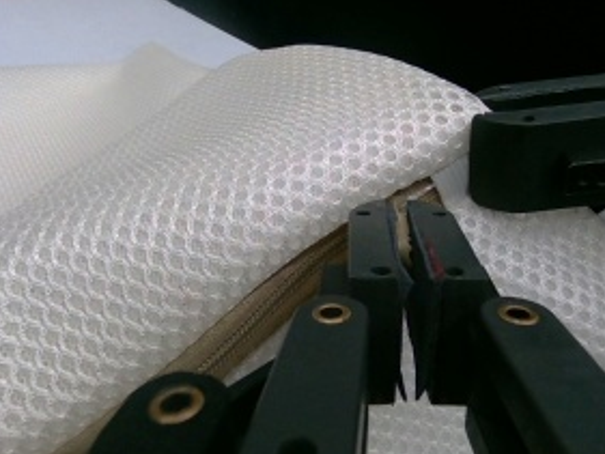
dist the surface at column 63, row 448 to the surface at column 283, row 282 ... 53 millimeters
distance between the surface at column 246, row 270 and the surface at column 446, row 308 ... 41 millimeters
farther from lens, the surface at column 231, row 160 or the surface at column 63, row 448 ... the surface at column 231, row 160
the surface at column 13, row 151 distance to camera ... 246 millimeters
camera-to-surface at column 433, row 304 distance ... 72 millimeters
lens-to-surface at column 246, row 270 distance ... 94 millimeters
